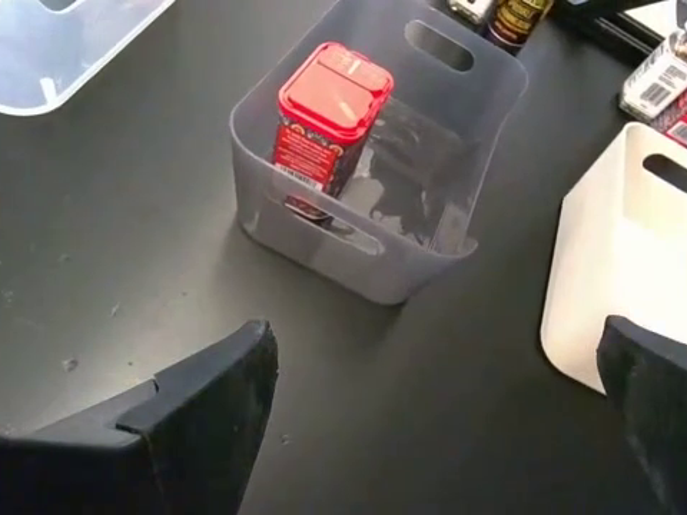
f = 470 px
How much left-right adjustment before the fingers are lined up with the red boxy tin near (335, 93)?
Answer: 4.2 cm to the left.
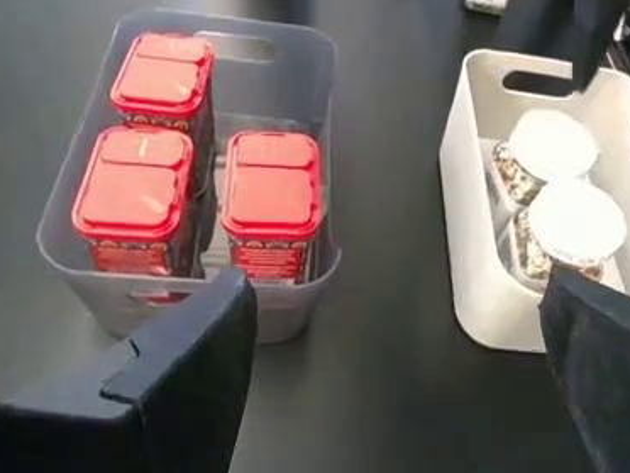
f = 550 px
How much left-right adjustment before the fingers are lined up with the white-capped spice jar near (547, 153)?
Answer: 9.9 cm to the right.
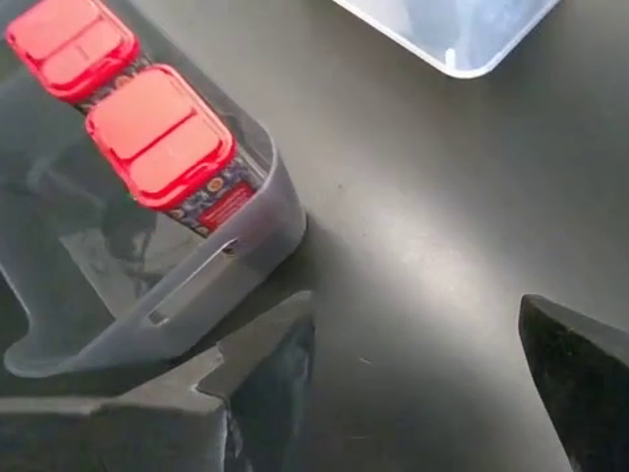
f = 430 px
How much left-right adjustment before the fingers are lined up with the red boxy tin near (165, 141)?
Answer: 10.2 cm to the left.
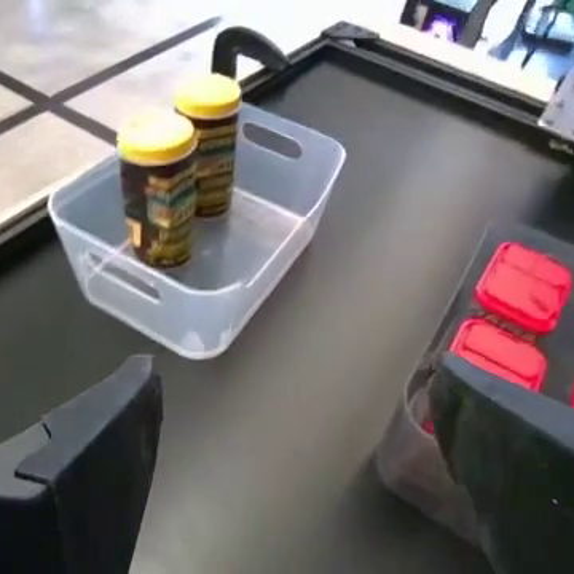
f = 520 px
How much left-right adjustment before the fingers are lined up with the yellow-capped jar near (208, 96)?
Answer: 4.0 cm to the left.
